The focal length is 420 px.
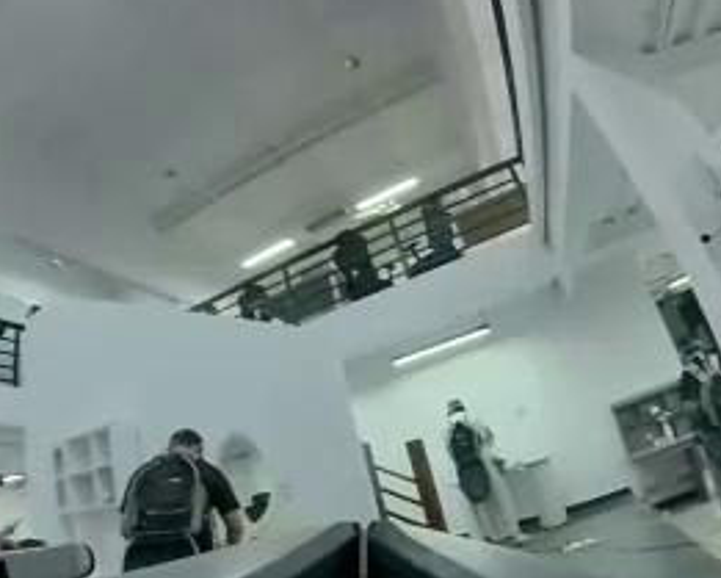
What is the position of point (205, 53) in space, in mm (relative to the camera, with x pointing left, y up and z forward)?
(1727, 2665, 4305)

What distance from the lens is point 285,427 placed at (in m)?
2.47

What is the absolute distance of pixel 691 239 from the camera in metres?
1.09

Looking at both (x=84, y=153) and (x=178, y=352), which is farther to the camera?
(x=84, y=153)

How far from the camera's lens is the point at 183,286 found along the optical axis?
7.24 m

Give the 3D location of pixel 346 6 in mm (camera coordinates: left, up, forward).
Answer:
(158, 3171, 4291)

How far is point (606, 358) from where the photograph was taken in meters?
4.05

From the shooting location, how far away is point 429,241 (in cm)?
436.3

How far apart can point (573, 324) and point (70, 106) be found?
20.367 feet

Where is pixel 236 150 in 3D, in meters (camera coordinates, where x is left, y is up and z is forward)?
(1.742, 1.962, 5.702)

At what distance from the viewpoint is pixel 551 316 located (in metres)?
4.42

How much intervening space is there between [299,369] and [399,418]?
2.49m

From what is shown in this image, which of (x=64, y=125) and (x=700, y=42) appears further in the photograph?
(x=64, y=125)

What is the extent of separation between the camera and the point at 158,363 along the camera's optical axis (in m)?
3.02

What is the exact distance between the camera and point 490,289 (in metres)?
4.10

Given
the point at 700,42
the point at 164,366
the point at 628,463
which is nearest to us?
the point at 700,42

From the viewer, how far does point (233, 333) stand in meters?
2.87

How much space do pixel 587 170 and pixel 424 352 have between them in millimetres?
3036

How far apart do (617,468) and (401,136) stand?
5298mm

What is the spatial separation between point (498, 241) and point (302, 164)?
3520 mm

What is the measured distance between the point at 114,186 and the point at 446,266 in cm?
465.9

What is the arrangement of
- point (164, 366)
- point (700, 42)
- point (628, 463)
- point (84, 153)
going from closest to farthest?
point (700, 42) → point (164, 366) → point (628, 463) → point (84, 153)
